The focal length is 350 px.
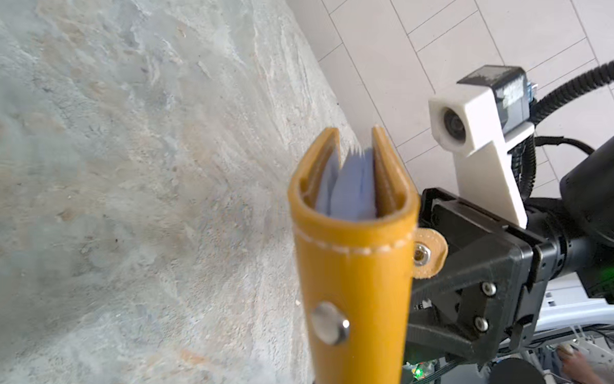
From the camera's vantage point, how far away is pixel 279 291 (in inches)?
14.16

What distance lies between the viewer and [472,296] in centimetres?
17.9

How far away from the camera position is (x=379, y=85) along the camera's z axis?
716 mm

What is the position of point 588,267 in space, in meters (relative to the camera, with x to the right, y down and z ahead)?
(0.219, 0.055, 0.238)

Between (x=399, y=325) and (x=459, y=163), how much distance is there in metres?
0.176

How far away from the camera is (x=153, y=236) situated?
28.3cm

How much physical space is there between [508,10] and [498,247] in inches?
22.91

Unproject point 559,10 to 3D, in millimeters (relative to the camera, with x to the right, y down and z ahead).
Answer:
(434, -290, 533)

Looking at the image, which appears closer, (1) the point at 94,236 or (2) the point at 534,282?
(2) the point at 534,282

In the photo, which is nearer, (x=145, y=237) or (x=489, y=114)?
(x=489, y=114)

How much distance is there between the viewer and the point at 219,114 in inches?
15.72

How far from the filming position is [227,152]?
0.384 m

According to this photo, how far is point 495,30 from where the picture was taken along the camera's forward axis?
23.08 inches

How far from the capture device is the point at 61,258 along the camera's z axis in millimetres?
233

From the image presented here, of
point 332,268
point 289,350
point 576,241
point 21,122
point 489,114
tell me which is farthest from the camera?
point 289,350

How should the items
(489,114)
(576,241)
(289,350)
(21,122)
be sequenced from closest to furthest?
(489,114) < (576,241) < (21,122) < (289,350)

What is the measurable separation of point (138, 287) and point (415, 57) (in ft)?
2.012

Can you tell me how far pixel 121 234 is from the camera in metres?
0.265

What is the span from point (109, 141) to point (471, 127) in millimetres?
263

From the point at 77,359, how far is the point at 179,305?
0.069 metres

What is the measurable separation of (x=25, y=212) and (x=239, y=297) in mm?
158

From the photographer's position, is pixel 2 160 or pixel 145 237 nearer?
pixel 2 160

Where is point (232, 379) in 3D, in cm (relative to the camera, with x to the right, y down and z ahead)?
(-5.6, 13.7, 28.2)
